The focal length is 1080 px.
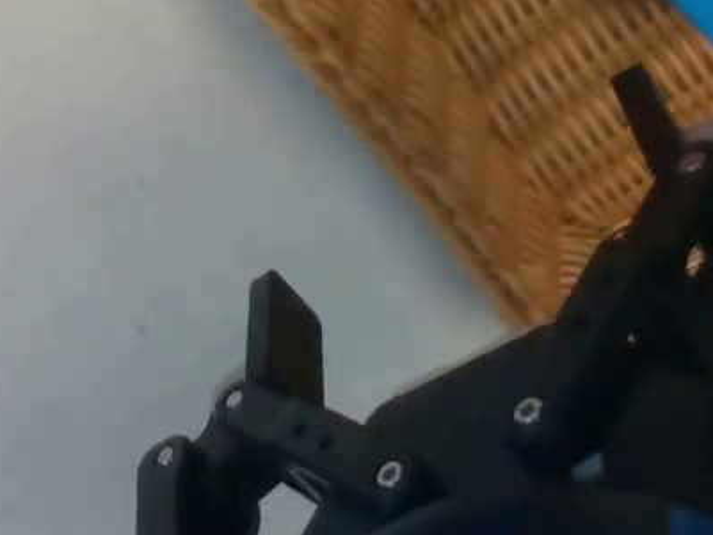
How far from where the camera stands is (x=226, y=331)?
0.45 metres

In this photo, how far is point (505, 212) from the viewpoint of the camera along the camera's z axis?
0.37 metres

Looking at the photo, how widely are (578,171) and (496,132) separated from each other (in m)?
0.03

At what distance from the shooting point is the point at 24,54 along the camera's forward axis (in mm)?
380

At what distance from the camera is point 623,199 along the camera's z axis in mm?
405

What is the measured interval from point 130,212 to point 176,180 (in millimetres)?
24

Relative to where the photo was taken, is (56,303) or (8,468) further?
(8,468)

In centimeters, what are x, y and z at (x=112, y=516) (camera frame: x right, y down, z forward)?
(-11.8, 12.1, 51.4)

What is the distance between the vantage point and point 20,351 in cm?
45.3

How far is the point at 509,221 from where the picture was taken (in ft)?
1.23

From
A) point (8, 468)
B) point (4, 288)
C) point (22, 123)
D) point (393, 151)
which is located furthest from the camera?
point (8, 468)

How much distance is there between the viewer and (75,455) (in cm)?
48.9

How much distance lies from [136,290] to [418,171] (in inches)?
6.03

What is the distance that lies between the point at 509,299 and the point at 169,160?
5.41 inches

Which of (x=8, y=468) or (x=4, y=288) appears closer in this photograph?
(x=4, y=288)

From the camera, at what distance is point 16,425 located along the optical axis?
1.566ft

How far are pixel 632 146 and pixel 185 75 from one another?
0.16 m

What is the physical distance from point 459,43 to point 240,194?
10.1cm

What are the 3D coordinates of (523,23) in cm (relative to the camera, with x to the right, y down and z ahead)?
(5.5, -8.0, 36.7)

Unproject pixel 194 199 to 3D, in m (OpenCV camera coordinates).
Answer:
(-0.062, -0.026, 0.415)

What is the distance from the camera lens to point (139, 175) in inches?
16.08

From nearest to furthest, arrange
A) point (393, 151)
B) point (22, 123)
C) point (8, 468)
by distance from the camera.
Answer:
point (393, 151) → point (22, 123) → point (8, 468)
